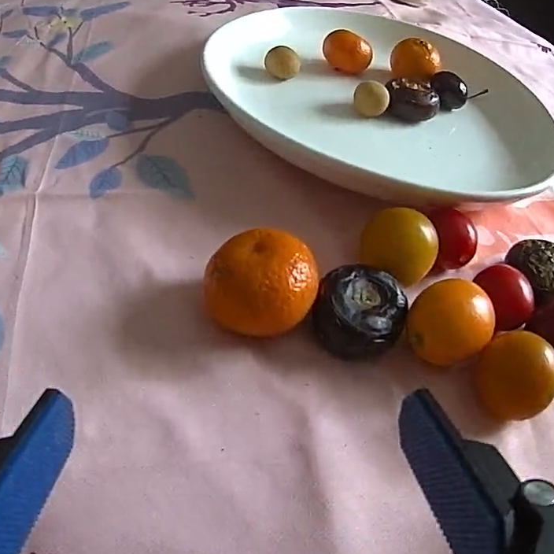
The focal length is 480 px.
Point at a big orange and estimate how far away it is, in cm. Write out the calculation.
Position in the image: (263, 277)
Edge pixels: (204, 278), (318, 286)
Span in the image = sqrt((318 - 204)^2 + (286 - 278)^2) = 114 px
Real span ≈ 4.3 cm
Depth = focal length * real span / span in the image = 480 * 4.3 / 114 = 18.1 cm
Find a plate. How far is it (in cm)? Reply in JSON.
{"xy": [499, 149], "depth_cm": 29.7}
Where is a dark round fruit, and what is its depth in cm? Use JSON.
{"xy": [359, 308], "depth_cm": 18.3}
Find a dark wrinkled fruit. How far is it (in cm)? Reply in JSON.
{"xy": [411, 99], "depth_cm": 29.2}
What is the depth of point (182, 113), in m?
0.30
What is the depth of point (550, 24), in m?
1.23
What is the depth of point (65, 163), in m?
0.26
